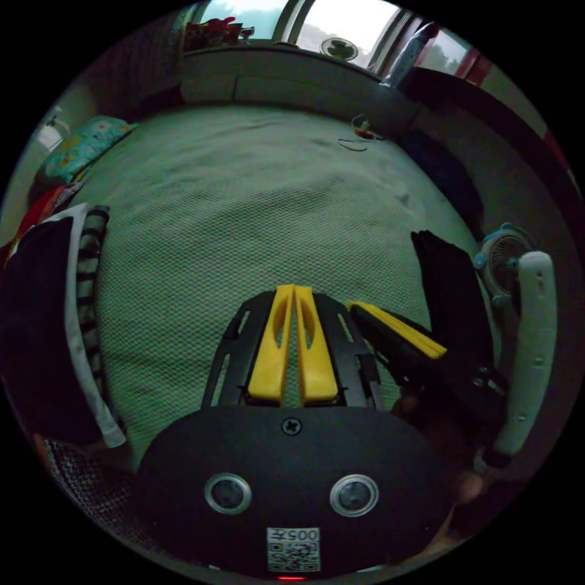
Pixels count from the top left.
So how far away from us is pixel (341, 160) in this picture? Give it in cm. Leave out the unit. 48.9
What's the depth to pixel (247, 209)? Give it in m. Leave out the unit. 0.308
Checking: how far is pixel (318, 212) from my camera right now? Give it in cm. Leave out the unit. 34.9
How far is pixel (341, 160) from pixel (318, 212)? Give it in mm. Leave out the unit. 360
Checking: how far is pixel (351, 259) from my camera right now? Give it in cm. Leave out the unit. 32.1
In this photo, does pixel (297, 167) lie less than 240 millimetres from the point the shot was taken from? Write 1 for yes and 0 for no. 0
